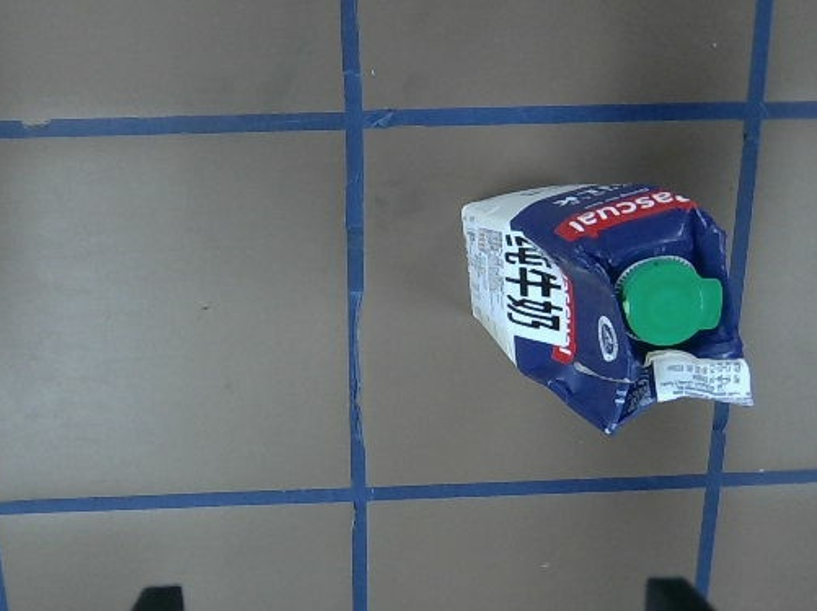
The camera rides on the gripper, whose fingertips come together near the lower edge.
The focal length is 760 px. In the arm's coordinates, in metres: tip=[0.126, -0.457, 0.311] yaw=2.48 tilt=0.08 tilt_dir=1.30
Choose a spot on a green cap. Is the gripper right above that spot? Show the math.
Green cap: at (671, 302)
Going straight down, the gripper lands at: (357, 322)
Error right in the image ≈ 0.108 m
Error up in the image ≈ 0.041 m
Image right, in the arm's axes = (cos(yaw), sin(yaw)) = (cos(2.48), sin(2.48)) = (-0.789, 0.614)
Image up, in the arm's axes = (-sin(yaw), cos(yaw)) = (-0.614, -0.789)
Move = error right × image right + error up × image up = 0.108 × (-0.789, 0.614) + 0.041 × (-0.614, -0.789) = (-0.110, 0.034) m
Target = tip + move = (0.126, -0.457) + (-0.110, 0.034) = (0.016, -0.423) m
Distance to move = √((-0.110)² + 0.034²) = 0.115 m
Lined up (within 0.02 m)? 0.115 ≥ 0.02, so no
